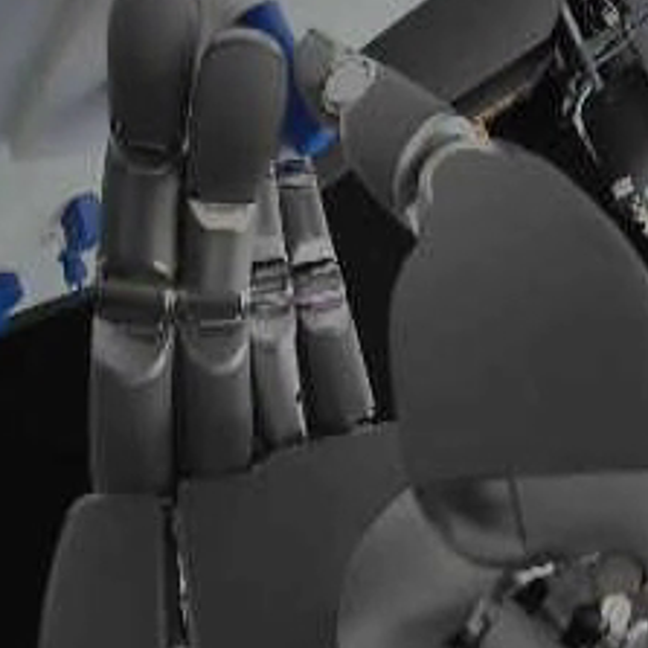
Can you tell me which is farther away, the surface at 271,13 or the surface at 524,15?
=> The surface at 524,15 sits farther back.
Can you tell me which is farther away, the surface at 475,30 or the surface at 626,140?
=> The surface at 626,140 sits farther back.
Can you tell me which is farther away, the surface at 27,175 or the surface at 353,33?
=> The surface at 353,33 sits farther back.
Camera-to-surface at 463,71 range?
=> Looks like 39.0 centimeters.
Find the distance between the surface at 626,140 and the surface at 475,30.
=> Straight line: 96.5 centimeters.
